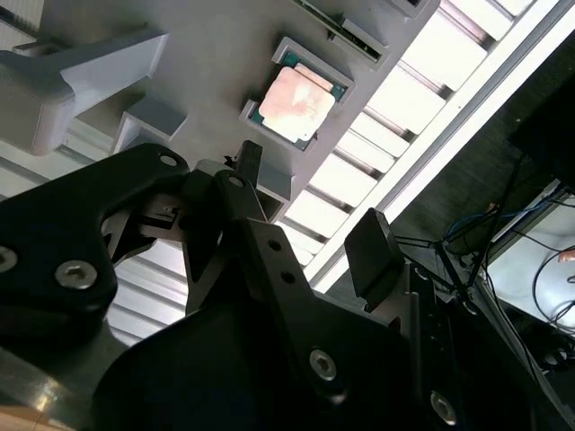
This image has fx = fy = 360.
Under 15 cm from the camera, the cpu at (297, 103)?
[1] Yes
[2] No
2
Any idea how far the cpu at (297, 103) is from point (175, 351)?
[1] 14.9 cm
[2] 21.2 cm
2
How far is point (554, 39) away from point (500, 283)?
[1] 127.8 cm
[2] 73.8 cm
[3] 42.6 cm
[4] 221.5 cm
1
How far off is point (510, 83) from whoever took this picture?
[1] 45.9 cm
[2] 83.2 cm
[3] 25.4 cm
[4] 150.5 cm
3
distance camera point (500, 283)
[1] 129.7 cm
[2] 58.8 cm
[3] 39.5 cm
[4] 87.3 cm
1
